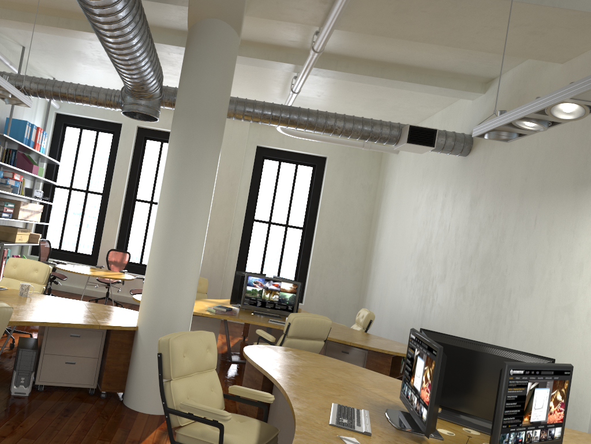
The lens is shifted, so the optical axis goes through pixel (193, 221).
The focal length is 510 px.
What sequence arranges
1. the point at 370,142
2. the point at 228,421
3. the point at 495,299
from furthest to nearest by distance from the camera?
the point at 370,142, the point at 495,299, the point at 228,421

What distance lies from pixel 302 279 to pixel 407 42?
6245mm

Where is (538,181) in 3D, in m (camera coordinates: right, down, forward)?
(3.71, -0.44, 5.49)

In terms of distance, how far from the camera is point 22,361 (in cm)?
459

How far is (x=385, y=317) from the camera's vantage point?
936 cm

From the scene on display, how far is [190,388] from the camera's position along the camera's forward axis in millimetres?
3315

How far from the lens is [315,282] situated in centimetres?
1122

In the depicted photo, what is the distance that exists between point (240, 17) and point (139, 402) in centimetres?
368

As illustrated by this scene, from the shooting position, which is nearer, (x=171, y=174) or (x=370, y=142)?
(x=171, y=174)

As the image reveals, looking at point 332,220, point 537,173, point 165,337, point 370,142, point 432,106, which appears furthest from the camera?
point 332,220

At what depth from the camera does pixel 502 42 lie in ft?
17.0

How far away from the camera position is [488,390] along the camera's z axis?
336 centimetres

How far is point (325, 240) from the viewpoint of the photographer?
11250mm

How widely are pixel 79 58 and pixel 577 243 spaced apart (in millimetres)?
7662

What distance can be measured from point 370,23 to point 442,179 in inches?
143

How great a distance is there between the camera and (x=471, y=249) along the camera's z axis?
668 centimetres

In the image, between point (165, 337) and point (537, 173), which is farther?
point (537, 173)

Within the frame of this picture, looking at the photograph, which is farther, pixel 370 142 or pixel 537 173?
pixel 370 142

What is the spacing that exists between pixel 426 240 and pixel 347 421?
591 centimetres

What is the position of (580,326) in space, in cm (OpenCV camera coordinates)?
(343, 93, 452)

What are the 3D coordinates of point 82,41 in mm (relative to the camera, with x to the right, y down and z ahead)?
(-1759, -2872, 8152)

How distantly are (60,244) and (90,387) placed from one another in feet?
23.9

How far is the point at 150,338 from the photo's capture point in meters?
4.72
